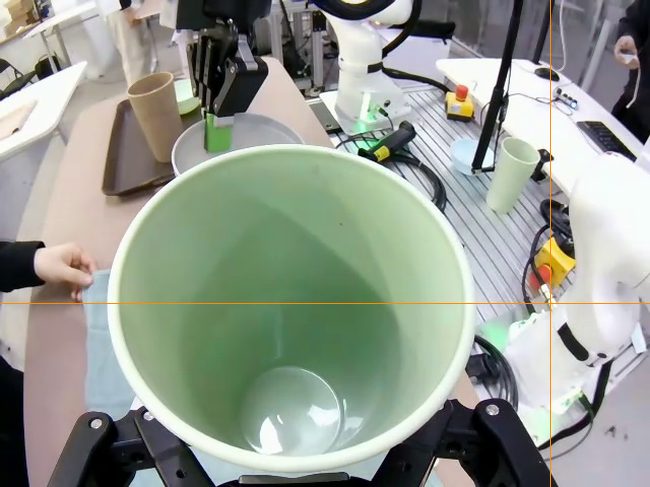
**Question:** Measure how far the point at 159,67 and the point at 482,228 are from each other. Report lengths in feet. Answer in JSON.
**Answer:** {"value_ft": 11.0}

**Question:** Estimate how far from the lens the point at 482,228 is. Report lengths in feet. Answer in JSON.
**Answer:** {"value_ft": 2.4}

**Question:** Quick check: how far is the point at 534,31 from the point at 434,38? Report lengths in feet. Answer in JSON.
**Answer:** {"value_ft": 4.7}

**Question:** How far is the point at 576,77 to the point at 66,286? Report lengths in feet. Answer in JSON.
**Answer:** {"value_ft": 10.8}

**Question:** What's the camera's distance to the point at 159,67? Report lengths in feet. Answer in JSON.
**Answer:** {"value_ft": 9.7}

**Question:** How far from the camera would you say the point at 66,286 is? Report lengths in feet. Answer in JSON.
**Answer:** {"value_ft": 1.6}

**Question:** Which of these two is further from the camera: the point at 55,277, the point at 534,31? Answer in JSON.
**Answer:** {"value": "point at 534,31"}

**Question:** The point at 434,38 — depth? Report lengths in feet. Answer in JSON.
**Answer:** {"value_ft": 7.0}

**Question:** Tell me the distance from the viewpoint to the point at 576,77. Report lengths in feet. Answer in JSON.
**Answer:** {"value_ft": 7.1}

